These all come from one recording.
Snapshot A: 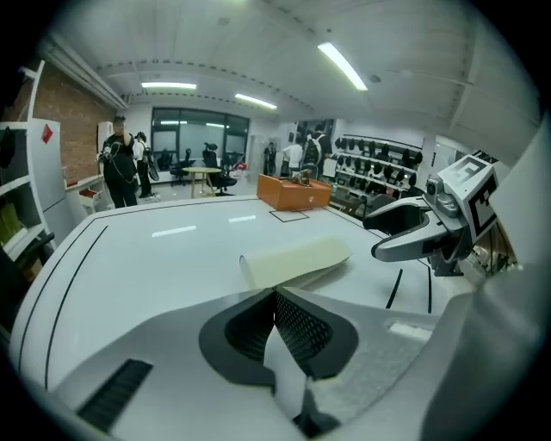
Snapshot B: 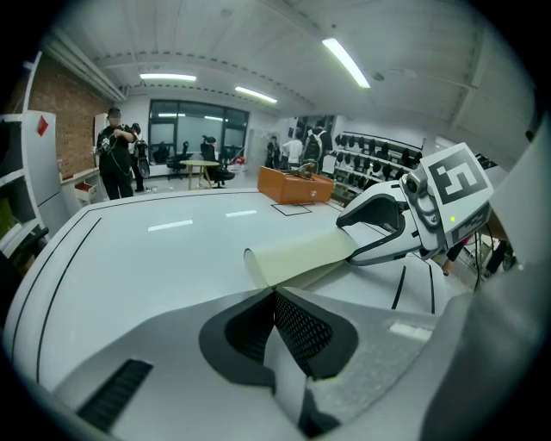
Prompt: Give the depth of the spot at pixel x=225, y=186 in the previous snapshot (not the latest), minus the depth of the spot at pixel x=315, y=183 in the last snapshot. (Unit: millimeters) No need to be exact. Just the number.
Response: 2129

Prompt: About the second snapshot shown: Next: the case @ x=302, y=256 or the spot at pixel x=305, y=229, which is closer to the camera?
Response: case @ x=302, y=256

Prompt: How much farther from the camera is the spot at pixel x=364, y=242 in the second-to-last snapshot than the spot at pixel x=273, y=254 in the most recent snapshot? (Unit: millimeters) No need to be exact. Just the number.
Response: 148

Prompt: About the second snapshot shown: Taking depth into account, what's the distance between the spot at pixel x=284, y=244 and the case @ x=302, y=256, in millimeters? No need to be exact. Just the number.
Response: 23

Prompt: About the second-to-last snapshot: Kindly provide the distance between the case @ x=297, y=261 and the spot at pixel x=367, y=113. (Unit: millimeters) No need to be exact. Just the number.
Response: 4400

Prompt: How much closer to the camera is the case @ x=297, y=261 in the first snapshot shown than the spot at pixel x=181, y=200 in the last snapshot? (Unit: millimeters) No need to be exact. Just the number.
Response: 130

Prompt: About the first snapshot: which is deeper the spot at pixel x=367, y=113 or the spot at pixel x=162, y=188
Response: spot at pixel x=162, y=188

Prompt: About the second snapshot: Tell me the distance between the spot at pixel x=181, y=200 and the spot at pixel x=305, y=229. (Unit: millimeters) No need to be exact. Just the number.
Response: 301

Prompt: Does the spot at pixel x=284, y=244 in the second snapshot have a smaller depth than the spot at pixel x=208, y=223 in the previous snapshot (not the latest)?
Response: yes

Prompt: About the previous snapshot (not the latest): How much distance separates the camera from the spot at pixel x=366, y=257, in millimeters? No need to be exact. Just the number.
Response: 222

